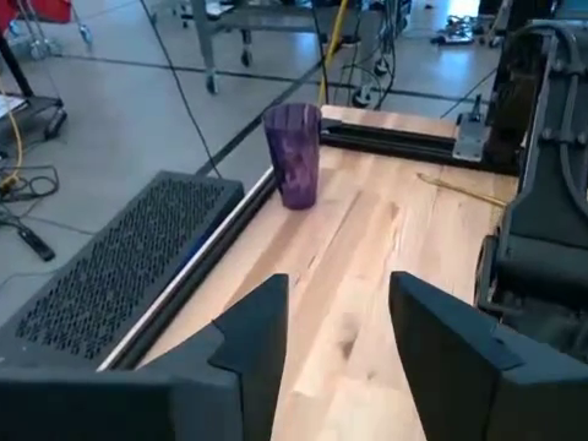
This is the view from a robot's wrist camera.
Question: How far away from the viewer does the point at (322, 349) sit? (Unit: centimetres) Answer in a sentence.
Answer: The camera is 46.6 cm from the point at (322, 349).

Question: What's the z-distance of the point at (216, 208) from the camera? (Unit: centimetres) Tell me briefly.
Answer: Close to 93.0 cm.

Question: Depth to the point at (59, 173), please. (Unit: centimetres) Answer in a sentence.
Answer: That's 229.7 cm.

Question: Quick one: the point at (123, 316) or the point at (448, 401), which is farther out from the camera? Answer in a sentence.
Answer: The point at (123, 316) sits farther back.

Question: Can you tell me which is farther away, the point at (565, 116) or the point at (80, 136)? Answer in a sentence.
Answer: The point at (80, 136) is further.

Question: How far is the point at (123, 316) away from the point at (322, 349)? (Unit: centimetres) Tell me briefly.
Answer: About 42.0 cm apart.

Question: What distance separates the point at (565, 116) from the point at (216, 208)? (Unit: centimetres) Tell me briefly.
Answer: Around 74.8 cm.

